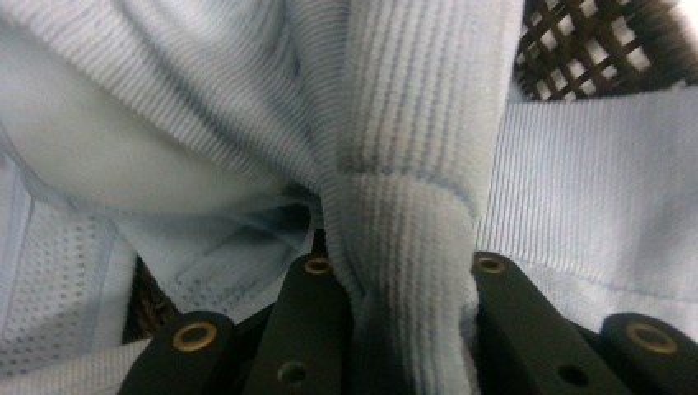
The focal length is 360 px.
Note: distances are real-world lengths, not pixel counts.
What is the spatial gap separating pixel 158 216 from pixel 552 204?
13.5cm

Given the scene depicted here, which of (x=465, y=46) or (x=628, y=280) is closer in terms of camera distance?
(x=465, y=46)

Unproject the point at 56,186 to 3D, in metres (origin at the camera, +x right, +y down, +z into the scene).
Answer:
(-0.099, -0.004, 0.120)

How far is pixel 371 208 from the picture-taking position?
0.063 m

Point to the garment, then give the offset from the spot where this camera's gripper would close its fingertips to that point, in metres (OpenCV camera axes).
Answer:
(412, 247), offset (0.001, 0.001, -0.053)

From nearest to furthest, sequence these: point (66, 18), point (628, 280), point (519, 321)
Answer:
point (519, 321) → point (66, 18) → point (628, 280)

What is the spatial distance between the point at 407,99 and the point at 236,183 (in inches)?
2.87

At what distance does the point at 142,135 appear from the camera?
0.112m

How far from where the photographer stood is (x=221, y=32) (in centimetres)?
10.0

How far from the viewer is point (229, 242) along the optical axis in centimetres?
12.9

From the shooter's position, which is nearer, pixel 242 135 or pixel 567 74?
pixel 242 135

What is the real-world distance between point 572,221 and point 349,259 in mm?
86

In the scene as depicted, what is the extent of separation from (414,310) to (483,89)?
0.137ft

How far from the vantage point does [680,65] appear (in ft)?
0.353

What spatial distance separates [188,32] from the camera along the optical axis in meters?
0.097

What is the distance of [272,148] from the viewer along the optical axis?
99mm

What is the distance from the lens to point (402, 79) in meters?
0.061

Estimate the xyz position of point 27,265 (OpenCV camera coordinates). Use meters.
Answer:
(-0.110, 0.023, 0.122)
